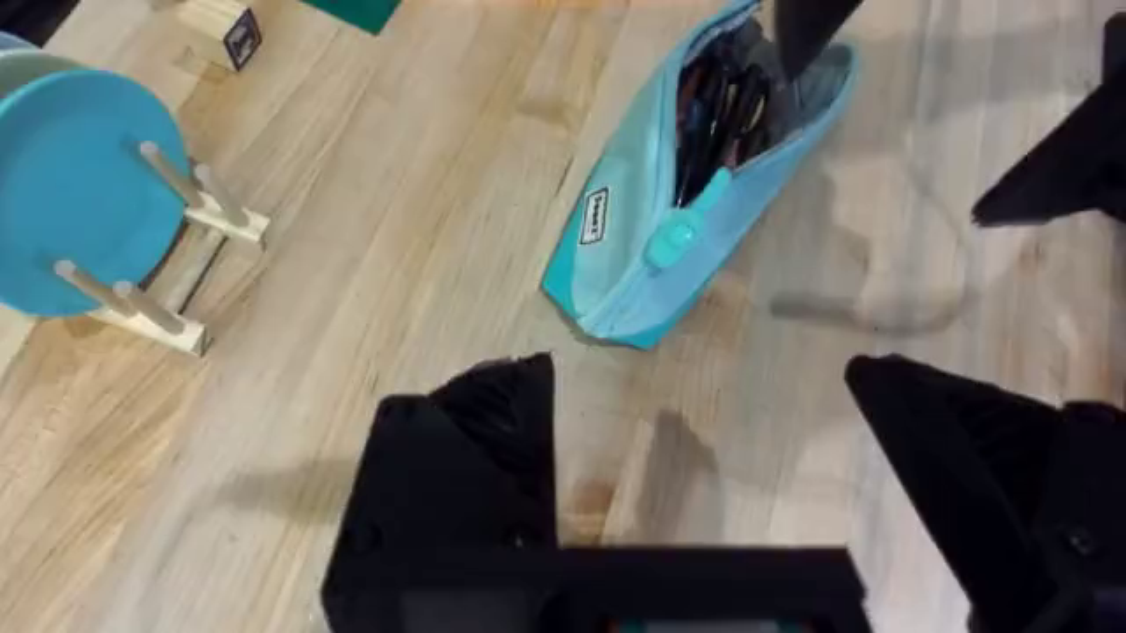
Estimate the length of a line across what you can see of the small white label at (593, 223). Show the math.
Real size ≈ 3.1 cm
Opposite edges: (591, 243), (598, 190)
Size in pixels = √((598 - 591)² + (243 - 190)²) = 53 px
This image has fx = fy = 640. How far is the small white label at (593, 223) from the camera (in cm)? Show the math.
Distance = focal length · real size / size in pixels = 640 · 3.1 / 53 = 37.4 cm
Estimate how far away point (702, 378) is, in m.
0.386
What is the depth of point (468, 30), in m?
0.432
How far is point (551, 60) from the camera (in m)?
0.436
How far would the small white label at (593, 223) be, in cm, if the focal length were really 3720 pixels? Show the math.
Distance = focal length · real size / size in pixels = 3720 · 3.1 / 53 = 217.6 cm
